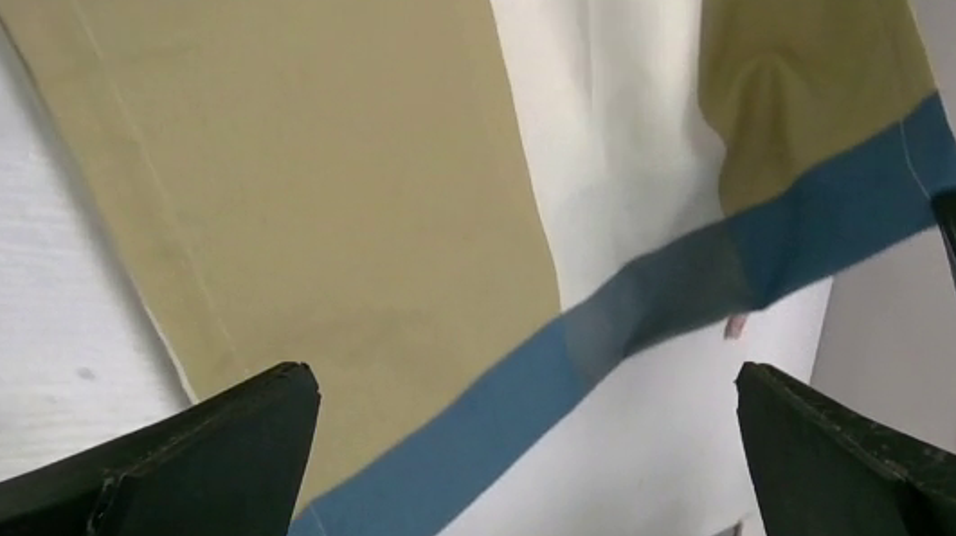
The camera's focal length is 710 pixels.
Approach-axis distance from fingertips to the cloth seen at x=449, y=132, please.
A) 78 mm
B) 155 mm
B

Figure out whether the cloth lies left or right of the hand.
A) right
B) left
B

